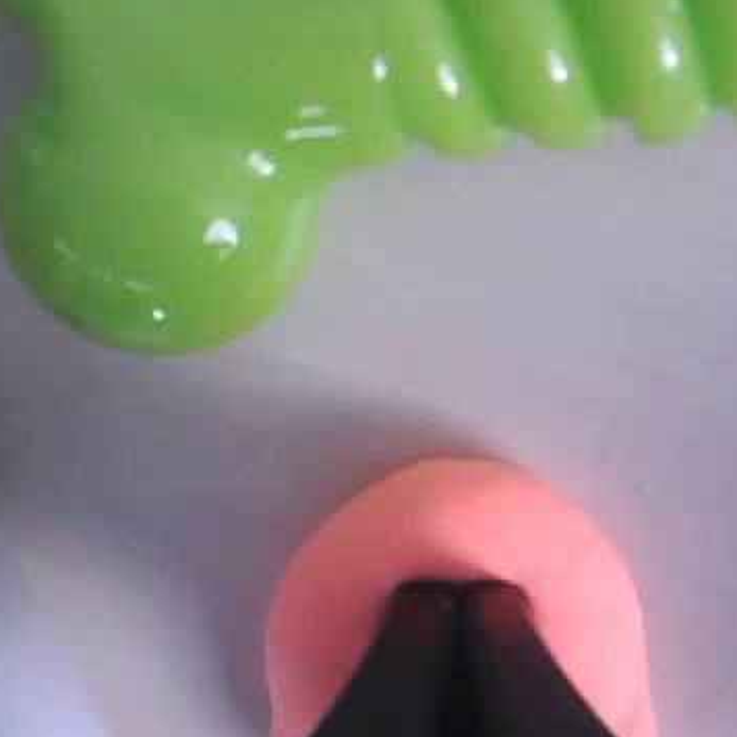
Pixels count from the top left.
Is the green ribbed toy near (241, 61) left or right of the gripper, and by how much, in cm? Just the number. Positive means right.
-2
